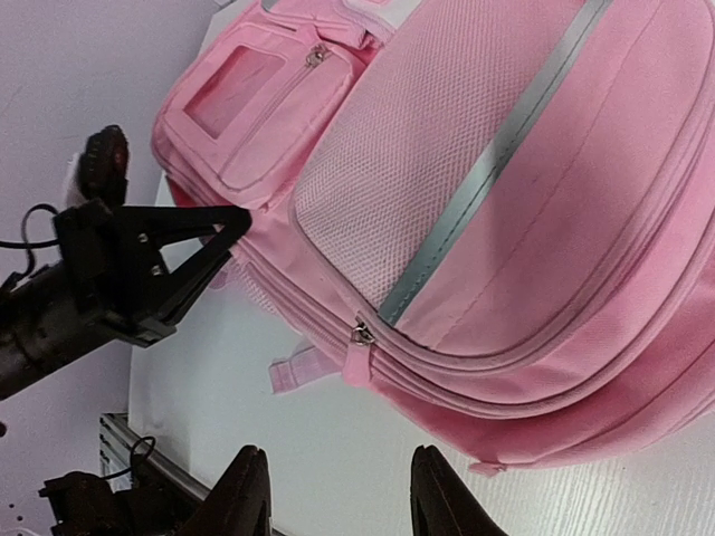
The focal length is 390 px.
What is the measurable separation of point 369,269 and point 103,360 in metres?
0.504

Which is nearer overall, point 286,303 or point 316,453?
point 286,303

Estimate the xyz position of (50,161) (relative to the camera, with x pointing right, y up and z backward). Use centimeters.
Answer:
(-40.3, 14.5, -39.8)

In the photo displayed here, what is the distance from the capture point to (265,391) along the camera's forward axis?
32.7 cm

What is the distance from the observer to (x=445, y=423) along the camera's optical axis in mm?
165

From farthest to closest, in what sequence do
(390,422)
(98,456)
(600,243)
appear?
(98,456)
(390,422)
(600,243)

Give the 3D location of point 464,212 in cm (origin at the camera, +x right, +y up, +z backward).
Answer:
(4.3, 2.1, -14.0)

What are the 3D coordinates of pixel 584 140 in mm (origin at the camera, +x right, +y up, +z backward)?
(85, 47, -116)

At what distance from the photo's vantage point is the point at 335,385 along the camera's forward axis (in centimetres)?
28.7

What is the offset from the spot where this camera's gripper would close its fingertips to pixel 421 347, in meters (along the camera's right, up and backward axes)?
(0.026, 0.020, -0.055)

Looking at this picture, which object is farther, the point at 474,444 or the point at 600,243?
the point at 474,444

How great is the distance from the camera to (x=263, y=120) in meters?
0.226

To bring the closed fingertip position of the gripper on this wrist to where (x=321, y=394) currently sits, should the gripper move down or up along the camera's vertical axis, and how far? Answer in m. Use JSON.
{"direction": "down", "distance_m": 0.048}

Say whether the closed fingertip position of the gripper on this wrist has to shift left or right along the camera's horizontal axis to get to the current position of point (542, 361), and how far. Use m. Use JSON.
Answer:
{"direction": "right", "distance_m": 0.068}

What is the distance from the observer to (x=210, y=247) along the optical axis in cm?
20.8

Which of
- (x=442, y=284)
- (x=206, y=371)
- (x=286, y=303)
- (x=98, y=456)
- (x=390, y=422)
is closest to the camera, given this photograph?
(x=442, y=284)

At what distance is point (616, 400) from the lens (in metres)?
0.124

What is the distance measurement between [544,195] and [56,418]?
24.24 inches

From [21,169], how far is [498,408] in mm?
568

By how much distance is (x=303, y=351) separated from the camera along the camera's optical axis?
0.310 meters

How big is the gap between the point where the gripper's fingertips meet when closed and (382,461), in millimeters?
182

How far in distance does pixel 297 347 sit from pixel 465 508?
258mm

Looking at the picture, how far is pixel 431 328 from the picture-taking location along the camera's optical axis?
14.7cm

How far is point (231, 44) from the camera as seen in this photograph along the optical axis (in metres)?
0.281

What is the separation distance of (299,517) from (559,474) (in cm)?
21.4

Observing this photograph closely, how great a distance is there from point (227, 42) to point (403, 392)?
0.306 m

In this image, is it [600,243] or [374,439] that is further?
[374,439]
